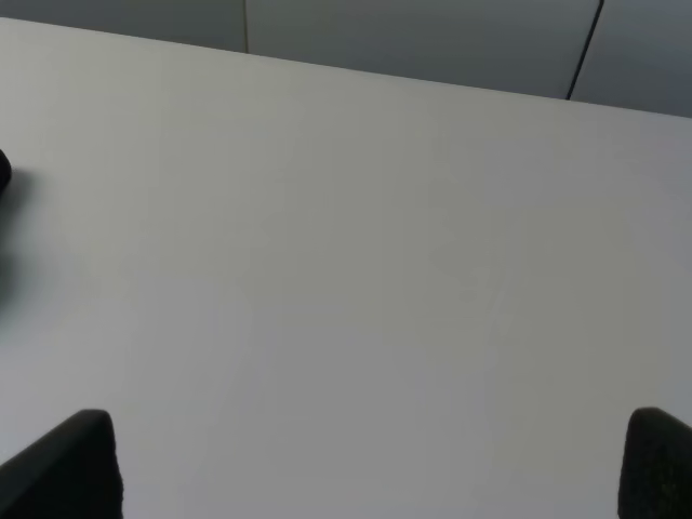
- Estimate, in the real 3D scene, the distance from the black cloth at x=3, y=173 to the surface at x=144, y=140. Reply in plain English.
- It's about 0.106 m.
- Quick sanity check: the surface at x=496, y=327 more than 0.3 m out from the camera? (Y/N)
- Y
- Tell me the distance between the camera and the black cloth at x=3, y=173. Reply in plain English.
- It's 0.445 m away.
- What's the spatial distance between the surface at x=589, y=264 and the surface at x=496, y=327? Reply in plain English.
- The distance is about 0.096 m.
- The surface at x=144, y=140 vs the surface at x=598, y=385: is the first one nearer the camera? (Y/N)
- N
